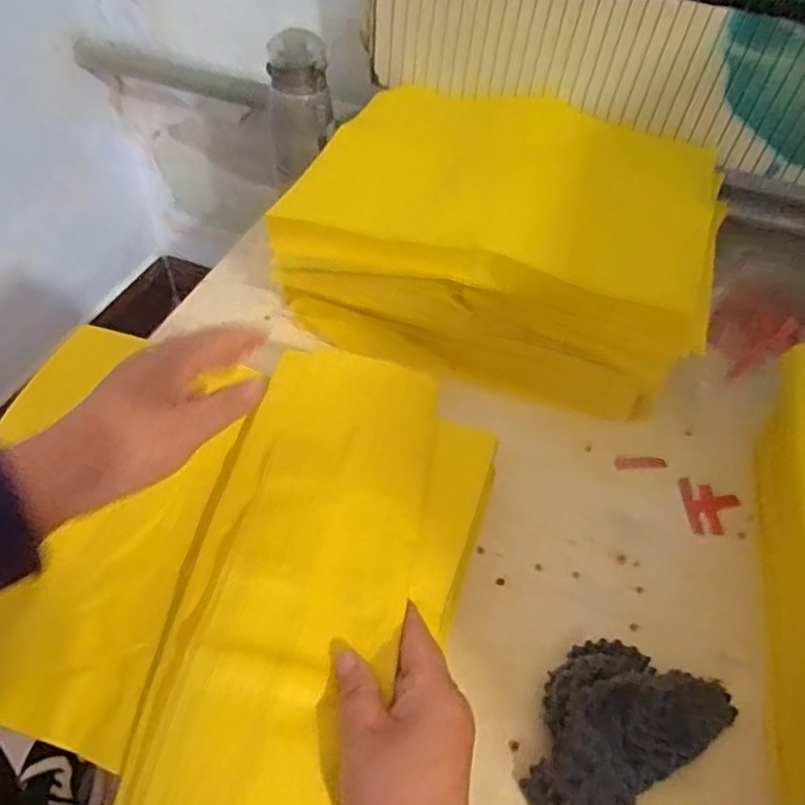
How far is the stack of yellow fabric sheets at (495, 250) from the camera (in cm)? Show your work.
Edge pixels: (272, 206), (709, 322)
Real size ~ 44.6 cm
Size in pixels = sqrt((709 - 272)**2 + (322 - 206)**2) = 452 px
Focal length ~ 610 px
Depth = focal length * real size / size in pixels = 610 * 44.6 / 452 = 60.2 cm
